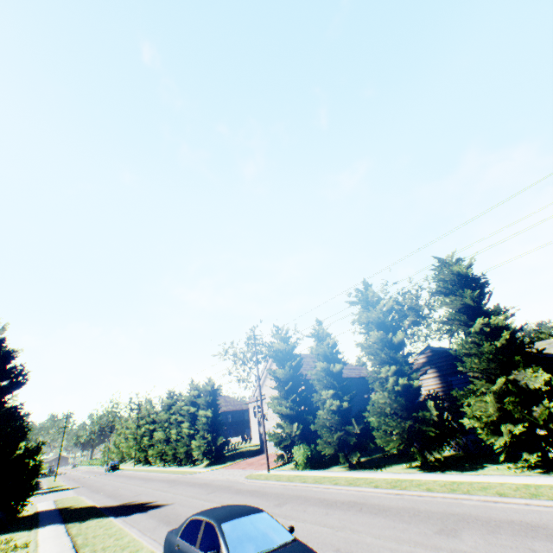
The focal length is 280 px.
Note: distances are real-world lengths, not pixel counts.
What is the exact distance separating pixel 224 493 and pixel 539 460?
17.1 meters

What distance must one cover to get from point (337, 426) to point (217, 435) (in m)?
22.6

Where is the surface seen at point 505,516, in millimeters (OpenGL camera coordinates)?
(6832, -7141, -8234)

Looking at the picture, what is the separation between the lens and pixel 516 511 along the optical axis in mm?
8414

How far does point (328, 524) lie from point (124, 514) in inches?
542

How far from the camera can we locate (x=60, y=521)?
16781 mm

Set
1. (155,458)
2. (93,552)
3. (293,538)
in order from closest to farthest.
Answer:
(293,538)
(93,552)
(155,458)

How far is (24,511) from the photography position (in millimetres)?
23297

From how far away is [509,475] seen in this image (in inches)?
457

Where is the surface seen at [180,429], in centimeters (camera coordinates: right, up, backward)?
(-1408, -2241, -4041)

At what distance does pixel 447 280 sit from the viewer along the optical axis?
15789 mm

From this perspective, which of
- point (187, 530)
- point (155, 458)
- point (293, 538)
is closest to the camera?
point (293, 538)

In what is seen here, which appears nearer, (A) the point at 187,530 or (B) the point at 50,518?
(A) the point at 187,530

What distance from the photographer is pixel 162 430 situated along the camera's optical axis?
1868 inches

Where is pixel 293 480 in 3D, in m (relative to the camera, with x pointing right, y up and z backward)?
(1.07, -12.99, -17.58)

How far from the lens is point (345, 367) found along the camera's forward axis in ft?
127

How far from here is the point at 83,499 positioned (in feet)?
78.0

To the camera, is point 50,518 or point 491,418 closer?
point 491,418

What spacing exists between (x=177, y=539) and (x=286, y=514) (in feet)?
21.4

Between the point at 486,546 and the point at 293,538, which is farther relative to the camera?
the point at 486,546

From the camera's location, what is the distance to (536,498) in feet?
29.1

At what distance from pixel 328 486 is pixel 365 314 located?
10197 millimetres

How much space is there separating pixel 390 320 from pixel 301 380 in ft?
38.7
